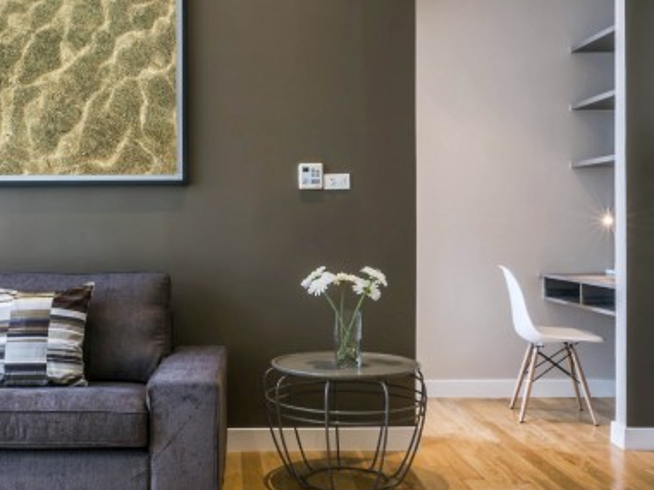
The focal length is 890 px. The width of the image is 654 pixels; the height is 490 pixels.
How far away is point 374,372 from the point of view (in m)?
3.45

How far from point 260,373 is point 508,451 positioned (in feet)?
3.81

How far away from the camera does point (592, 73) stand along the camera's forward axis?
18.7 ft

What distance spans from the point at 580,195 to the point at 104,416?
3.60 m

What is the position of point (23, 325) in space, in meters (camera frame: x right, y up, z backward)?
(-1.17, -0.32, -3.32)

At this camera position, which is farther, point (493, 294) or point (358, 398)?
point (493, 294)

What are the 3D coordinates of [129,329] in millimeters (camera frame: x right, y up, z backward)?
(-816, -351, -3631)

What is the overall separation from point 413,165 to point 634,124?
103 cm

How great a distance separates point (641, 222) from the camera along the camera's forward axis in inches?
177

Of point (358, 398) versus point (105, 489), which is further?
point (358, 398)

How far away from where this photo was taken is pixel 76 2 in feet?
12.6

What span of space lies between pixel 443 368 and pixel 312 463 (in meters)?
1.83

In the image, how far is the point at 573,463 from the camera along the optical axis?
4217 mm

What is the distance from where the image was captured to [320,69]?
13.5 ft

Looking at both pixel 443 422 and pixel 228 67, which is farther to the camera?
pixel 443 422

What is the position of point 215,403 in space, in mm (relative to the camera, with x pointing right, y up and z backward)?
(-396, -549, -3135)

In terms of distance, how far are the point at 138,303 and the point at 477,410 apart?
7.59 feet

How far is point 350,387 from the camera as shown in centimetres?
421

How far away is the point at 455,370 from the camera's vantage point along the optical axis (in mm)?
5661

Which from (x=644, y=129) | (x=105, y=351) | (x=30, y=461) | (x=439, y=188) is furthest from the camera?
(x=439, y=188)

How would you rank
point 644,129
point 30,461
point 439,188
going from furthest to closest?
point 439,188 → point 644,129 → point 30,461

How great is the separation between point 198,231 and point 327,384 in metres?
1.14

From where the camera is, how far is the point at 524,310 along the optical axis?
16.5 ft
